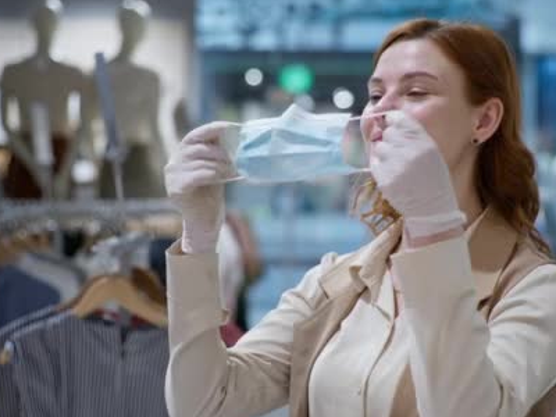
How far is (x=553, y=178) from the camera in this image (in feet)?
22.1

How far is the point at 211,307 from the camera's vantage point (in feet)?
4.85

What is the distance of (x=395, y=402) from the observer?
4.74 ft

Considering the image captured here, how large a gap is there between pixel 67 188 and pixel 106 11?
2718 millimetres

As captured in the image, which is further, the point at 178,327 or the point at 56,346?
the point at 56,346

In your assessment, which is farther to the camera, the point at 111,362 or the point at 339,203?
the point at 339,203

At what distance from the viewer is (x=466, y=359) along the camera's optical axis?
1.24 m

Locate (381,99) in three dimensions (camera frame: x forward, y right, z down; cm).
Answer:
(143, 14, -14)

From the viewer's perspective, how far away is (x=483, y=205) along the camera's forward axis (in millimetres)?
1574

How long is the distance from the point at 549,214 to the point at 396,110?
5428mm

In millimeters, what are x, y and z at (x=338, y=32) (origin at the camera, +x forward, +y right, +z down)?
(7046, 392, -1140)

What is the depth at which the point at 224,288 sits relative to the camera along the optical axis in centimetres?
379

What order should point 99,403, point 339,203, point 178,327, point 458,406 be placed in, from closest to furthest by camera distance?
1. point 458,406
2. point 178,327
3. point 99,403
4. point 339,203

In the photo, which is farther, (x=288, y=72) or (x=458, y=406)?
(x=288, y=72)

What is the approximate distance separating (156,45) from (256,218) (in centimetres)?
123

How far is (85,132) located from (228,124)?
9.11 ft

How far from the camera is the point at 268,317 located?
1655mm

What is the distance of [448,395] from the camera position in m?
1.25

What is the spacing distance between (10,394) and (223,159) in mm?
942

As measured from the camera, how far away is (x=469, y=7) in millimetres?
7035

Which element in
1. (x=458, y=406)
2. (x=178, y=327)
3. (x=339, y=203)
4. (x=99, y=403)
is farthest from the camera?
(x=339, y=203)

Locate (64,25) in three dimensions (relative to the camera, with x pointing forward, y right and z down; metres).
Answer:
(6.65, -1.29, -1.11)

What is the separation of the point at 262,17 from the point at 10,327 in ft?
17.1
